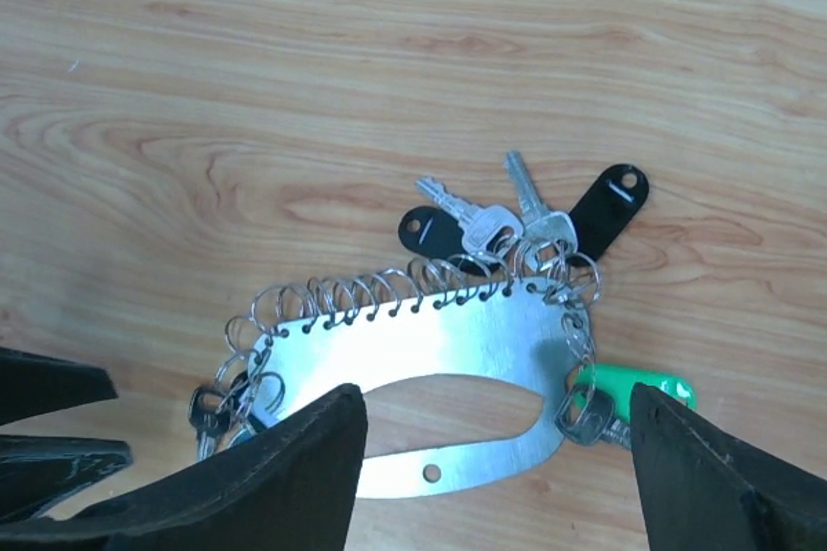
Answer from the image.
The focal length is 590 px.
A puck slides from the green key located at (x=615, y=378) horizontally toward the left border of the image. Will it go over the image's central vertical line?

yes

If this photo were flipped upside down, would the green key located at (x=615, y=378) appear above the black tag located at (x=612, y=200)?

yes

